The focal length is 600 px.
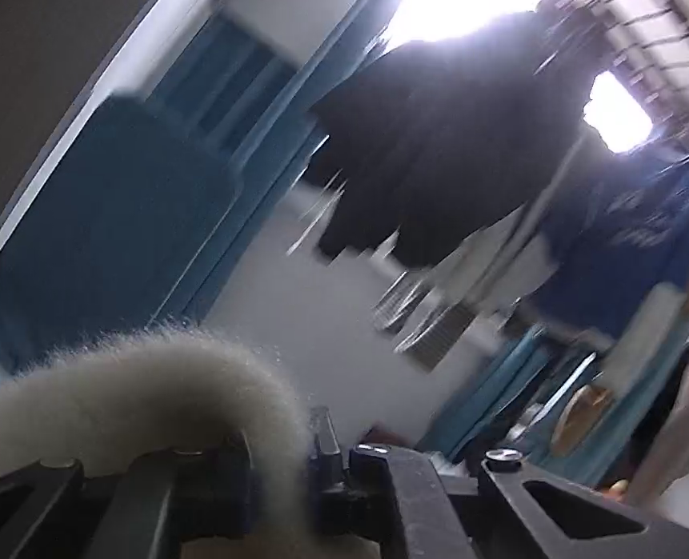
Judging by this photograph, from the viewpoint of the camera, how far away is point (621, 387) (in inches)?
51.37

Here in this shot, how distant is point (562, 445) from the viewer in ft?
5.27

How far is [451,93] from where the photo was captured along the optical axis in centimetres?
132.7

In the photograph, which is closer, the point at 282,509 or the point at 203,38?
the point at 282,509

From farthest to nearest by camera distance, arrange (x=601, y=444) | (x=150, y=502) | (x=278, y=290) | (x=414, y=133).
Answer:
(x=278, y=290) → (x=601, y=444) → (x=414, y=133) → (x=150, y=502)

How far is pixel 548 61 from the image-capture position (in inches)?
51.23

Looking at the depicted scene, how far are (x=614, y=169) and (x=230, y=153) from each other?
1.30 metres

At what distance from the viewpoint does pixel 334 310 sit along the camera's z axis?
7.868ft

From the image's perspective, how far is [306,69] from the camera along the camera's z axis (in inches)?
80.79

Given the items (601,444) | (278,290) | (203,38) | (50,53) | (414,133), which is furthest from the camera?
(278,290)

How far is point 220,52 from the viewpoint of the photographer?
202.3cm

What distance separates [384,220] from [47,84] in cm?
80.8

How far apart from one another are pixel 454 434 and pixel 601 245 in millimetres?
1228

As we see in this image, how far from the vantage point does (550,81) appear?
4.231 feet

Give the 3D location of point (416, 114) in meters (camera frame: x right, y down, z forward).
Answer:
(0.172, -0.382, 1.370)

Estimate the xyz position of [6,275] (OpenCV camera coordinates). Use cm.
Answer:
(-74.5, -1.1, 119.4)

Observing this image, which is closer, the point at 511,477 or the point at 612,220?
the point at 511,477

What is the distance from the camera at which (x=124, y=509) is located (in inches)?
3.01

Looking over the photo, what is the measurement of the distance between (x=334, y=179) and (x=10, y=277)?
898mm

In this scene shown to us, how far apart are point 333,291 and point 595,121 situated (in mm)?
1179

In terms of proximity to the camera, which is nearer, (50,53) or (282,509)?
(282,509)

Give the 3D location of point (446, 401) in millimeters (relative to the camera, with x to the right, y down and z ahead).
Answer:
(460, 535, 2628)

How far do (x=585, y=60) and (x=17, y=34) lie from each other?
1316mm
